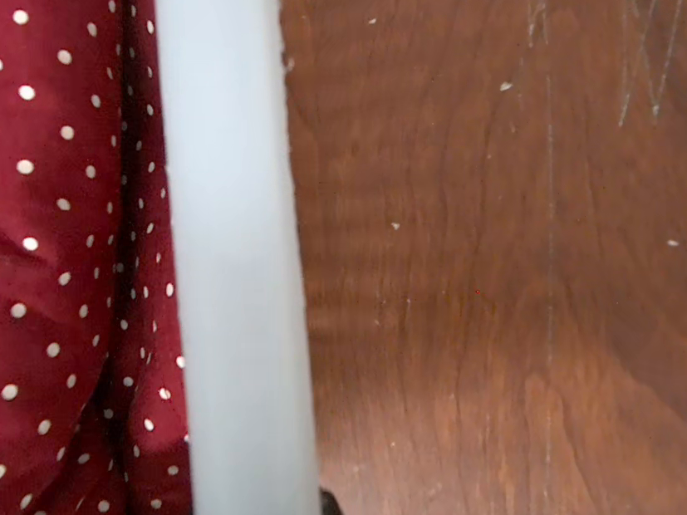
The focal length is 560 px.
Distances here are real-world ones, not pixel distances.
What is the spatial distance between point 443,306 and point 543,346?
27mm

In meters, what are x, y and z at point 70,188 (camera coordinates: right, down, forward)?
(-0.073, -0.017, 0.139)

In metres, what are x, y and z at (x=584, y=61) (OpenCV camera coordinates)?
(0.063, -0.050, 0.156)

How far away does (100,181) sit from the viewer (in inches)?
5.71

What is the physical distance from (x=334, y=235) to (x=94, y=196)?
0.07 m

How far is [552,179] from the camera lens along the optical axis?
0.520 ft

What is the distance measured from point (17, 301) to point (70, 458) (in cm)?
4.4

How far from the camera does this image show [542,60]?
158 millimetres

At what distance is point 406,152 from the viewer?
16.6 centimetres

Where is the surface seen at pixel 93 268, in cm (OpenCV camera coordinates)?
(-6.8, 0.3, 14.4)

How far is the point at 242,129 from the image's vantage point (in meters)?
0.07

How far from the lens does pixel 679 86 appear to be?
0.15 metres

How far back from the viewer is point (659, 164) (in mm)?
153

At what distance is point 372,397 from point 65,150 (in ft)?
0.35

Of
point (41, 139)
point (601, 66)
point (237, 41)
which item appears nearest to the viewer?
point (237, 41)

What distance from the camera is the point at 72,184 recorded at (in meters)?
0.14

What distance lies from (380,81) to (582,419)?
10.2 cm

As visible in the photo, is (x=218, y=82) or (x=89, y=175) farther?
(x=89, y=175)

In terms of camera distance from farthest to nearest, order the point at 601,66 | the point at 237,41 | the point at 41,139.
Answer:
the point at 601,66 > the point at 41,139 > the point at 237,41

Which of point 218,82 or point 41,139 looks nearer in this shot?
point 218,82

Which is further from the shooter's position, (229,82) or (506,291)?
(506,291)

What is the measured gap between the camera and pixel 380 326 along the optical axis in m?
0.17

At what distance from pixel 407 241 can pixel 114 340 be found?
9.1 cm
